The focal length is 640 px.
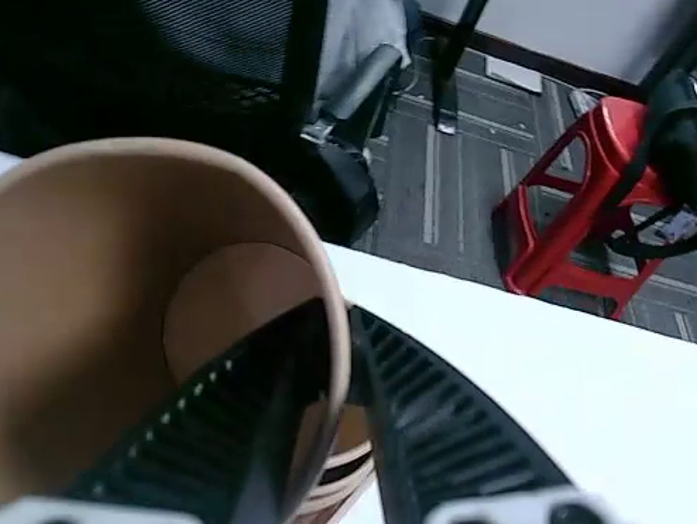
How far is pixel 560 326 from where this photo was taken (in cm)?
53.8

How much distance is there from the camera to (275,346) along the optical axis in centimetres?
12.2

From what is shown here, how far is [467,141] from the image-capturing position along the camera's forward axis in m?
1.841

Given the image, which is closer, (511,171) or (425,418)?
(425,418)

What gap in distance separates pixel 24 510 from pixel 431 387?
62 millimetres

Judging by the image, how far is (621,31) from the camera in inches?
79.28

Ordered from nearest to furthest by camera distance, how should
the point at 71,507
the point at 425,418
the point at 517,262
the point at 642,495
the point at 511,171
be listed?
the point at 71,507
the point at 425,418
the point at 642,495
the point at 517,262
the point at 511,171

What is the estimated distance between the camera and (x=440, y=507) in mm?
84

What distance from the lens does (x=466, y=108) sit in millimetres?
1941

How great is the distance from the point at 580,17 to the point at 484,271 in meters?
1.018

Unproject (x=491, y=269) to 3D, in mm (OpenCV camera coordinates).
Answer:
(342, 17, 1529)

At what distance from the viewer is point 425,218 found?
1.584 meters

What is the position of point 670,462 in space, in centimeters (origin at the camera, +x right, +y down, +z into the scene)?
(23.9, 14.8, 48.3)

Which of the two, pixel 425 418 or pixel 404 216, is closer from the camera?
pixel 425 418

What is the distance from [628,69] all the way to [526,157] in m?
0.553

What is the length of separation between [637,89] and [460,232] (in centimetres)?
102.2

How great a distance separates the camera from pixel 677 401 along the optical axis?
0.521 m
